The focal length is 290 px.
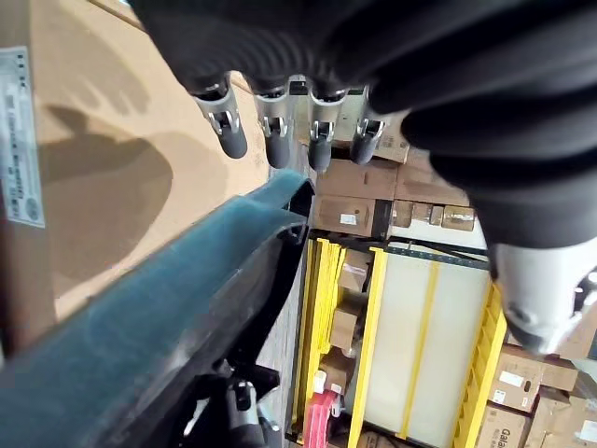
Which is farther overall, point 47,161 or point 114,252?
point 114,252

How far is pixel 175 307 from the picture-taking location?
11.6 cm

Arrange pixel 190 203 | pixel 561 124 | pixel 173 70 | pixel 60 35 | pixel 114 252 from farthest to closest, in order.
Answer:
pixel 190 203 > pixel 114 252 > pixel 60 35 > pixel 173 70 > pixel 561 124

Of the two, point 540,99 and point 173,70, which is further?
point 173,70

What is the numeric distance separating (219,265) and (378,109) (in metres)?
0.10

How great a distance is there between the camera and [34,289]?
0.25m

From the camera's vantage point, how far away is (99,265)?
0.872ft

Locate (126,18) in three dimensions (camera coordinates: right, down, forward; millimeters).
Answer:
(-152, -188, 245)

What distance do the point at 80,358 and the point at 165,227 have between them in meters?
0.25

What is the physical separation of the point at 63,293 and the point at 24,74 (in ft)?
0.55

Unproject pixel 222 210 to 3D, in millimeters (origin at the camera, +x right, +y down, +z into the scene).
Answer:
(-46, -17, 160)

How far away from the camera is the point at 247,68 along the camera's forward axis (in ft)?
0.25

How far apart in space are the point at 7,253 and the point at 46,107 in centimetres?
12.3

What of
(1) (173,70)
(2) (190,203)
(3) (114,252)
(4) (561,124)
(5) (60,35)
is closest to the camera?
(4) (561,124)

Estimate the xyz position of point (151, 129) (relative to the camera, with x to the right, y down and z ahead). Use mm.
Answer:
(-150, -109, 284)

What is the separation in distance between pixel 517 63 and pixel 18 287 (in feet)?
1.13

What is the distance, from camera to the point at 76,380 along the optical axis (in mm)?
93

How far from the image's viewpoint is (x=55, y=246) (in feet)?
0.77

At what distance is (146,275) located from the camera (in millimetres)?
122

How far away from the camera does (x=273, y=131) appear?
148 mm

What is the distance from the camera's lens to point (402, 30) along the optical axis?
48mm

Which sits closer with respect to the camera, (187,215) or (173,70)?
(173,70)

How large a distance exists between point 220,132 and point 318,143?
0.178ft
